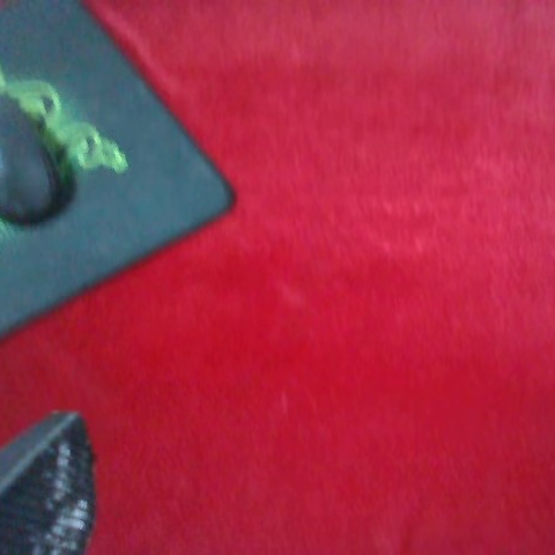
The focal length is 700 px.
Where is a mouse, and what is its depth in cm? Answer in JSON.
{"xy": [16, 178], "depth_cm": 43.7}
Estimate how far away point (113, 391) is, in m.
0.40
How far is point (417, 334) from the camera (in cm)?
41.2
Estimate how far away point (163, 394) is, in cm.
39.5
